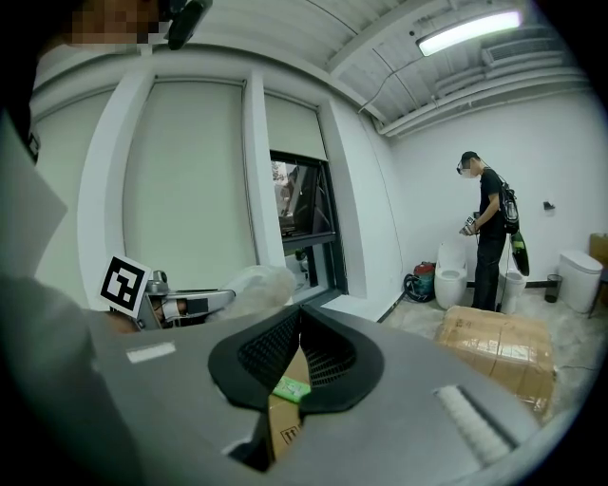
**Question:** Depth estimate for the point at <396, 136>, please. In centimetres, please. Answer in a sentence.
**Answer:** The camera is separated from the point at <396, 136> by 191.8 cm.

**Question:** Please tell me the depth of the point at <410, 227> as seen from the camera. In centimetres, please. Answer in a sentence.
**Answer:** From where the picture was taken, the point at <410, 227> is about 203.2 cm away.

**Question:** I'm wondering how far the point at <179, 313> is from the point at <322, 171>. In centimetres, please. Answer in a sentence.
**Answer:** The 3D distance between the point at <322, 171> and the point at <179, 313> comes to 154.2 cm.

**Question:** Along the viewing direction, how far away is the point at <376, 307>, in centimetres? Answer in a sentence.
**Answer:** Seen from the camera, the point at <376, 307> lies at a depth of 134.5 cm.

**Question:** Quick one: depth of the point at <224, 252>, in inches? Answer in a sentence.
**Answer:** The z-distance from the camera to the point at <224, 252> is 31.9 in.

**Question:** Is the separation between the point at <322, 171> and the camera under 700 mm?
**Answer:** Nope

